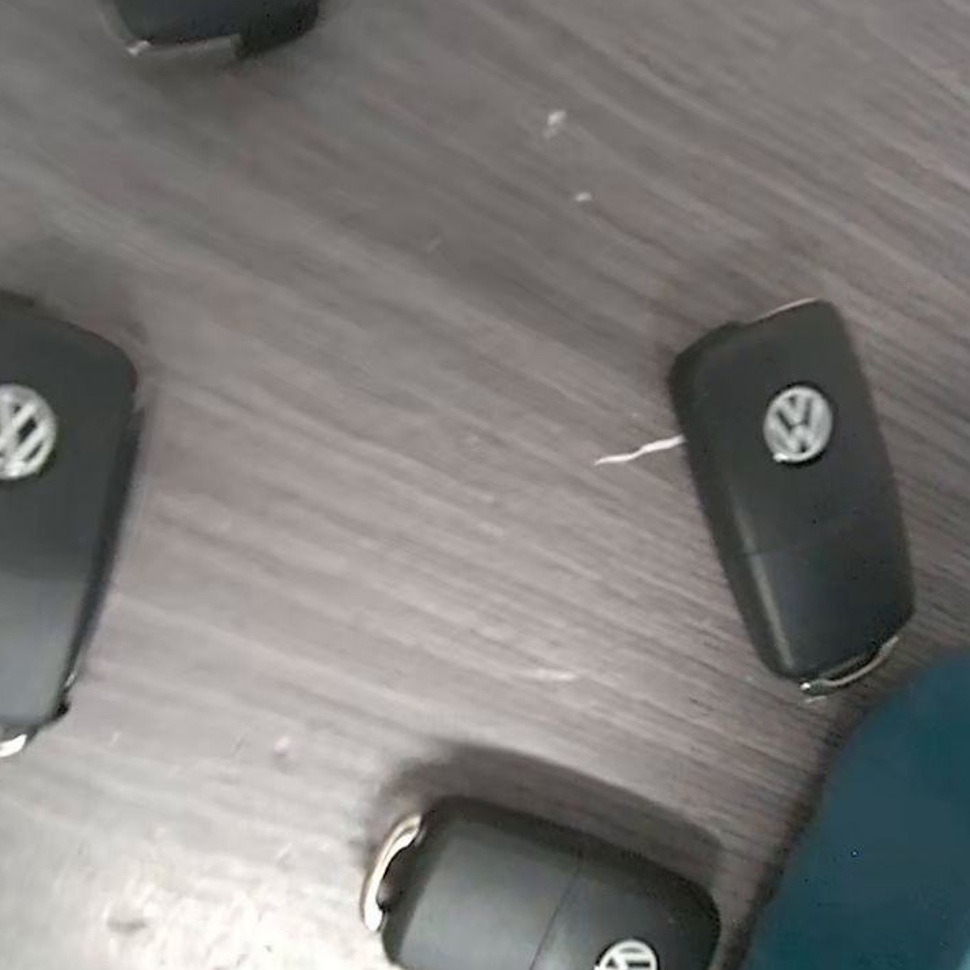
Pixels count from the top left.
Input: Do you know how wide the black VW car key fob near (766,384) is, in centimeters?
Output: 3.4 cm
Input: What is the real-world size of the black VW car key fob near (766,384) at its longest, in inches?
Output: 2.7 in
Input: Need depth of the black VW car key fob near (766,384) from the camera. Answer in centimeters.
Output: 15.9 cm
